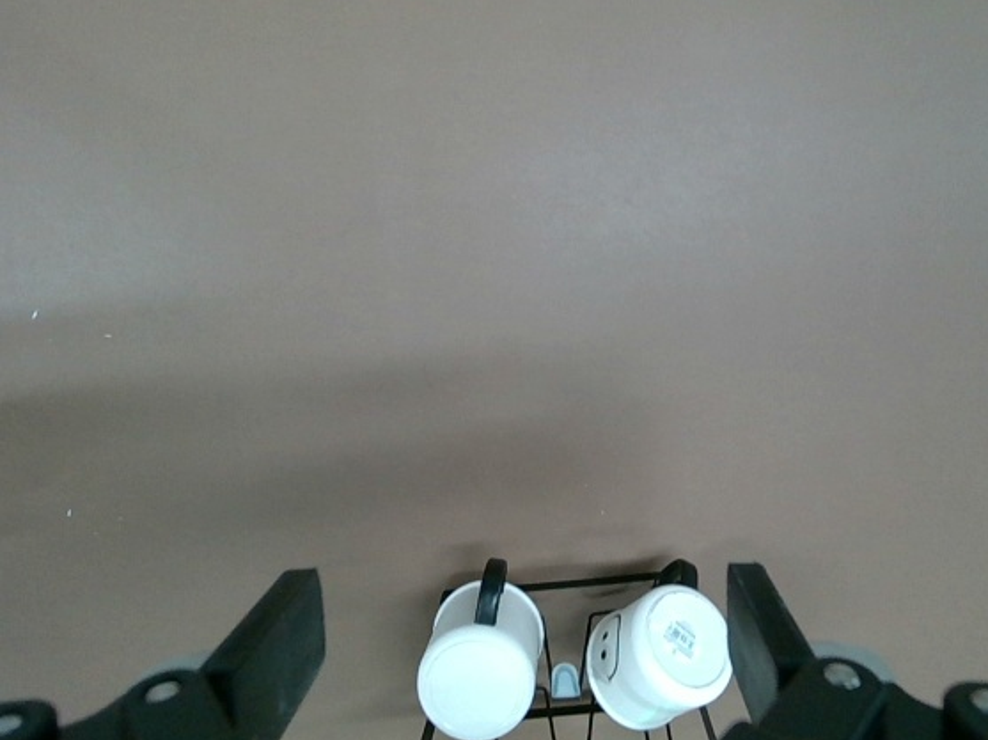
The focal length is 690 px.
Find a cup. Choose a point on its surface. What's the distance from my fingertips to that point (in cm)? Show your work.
Where the fingertips would meet: at (526, 577), depth ≈ 16.4 cm
Cup: at (486, 643), depth ≈ 50.5 cm
Forward = object depth − fingertip depth = 50.5 − 16.4 = 34.1 cm
Right of the fingertips ≈ -5.2 cm
Down from the fingertips ≈ 17.4 cm
Total distance = √(forward² + right² + down²) = √(34.1² + (-5.2)² + 17.4²) = 38.6 cm
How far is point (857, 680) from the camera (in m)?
0.102
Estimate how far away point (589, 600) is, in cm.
65.6
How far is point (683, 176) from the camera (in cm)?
61.4
